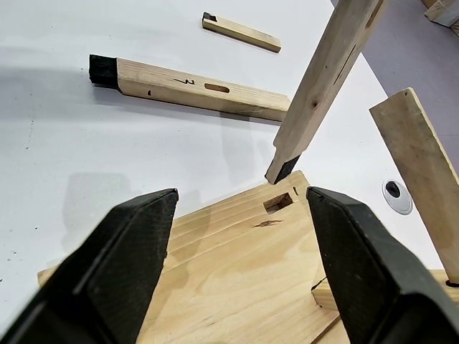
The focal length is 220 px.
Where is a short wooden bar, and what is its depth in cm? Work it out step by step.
Pixel: (239, 32)
Edges: (202, 19), (281, 46)
Span in the image = √((281 − 202)² + (46 − 19)²) = 83 px
Real span ≈ 13.7 cm
Distance = focal length × real span ÷ span in the image = 220 × 13.7 ÷ 83 = 36.3 cm
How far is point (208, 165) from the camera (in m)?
0.241
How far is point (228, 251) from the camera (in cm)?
18.3
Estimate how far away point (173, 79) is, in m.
0.245
